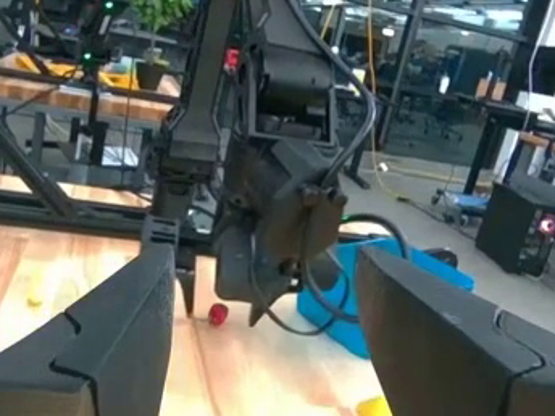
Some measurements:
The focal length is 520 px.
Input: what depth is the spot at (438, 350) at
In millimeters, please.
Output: Approximately 78 millimeters.
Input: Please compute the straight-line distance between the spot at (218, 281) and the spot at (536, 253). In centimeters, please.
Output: Approximately 362 centimeters.
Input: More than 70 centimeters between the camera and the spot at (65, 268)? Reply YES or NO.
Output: NO.
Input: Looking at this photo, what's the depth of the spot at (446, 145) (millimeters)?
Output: Approximately 5232 millimeters.
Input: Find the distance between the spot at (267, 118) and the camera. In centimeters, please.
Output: Approximately 41 centimeters.
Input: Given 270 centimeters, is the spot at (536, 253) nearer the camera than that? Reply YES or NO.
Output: NO.
